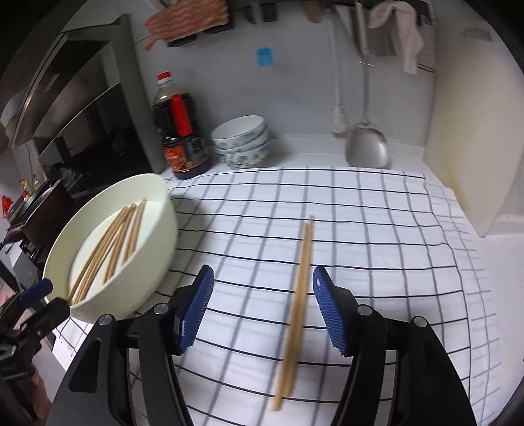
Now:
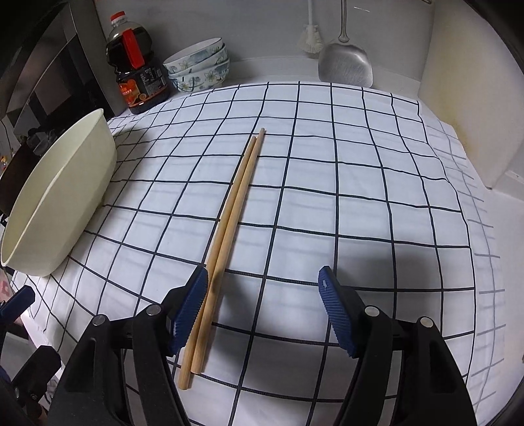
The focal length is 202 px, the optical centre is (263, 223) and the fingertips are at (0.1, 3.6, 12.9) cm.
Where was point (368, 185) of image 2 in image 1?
[390, 259]
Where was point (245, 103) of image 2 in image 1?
[291, 187]
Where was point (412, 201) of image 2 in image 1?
[420, 266]
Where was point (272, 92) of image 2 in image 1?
[312, 177]
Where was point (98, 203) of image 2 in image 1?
[168, 268]
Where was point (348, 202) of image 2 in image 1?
[378, 273]
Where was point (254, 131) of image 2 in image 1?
[304, 217]
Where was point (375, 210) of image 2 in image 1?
[396, 276]
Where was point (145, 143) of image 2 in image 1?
[203, 215]
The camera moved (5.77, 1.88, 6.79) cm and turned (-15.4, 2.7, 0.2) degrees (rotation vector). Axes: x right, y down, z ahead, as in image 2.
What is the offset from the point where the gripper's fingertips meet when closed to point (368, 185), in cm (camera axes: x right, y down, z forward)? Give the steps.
In image 1: (390, 259)
Lens distortion: too large to triangulate
Depth by eye ≈ 16.2 cm
Right of the camera ≈ 9.5 cm
Down from the camera ≈ -3.4 cm
From the fingertips = (right, down, depth) − fingertips = (9.5, -3.4, 16.2) − (0.1, 3.6, 12.9) = (9.4, -7.0, 3.3) cm
Between the fingers? no
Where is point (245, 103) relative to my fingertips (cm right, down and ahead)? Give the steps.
In image 1: (291, 187)
Lens distortion: too large to triangulate
Depth by eye ≈ 25.0 cm
Right of the camera ≈ -2.5 cm
Down from the camera ≈ -17.1 cm
From the fingertips = (right, down, depth) − fingertips = (-2.5, -17.1, 25.0) − (0.1, 3.6, 12.9) = (-2.6, -20.7, 12.1) cm
Between the fingers? no
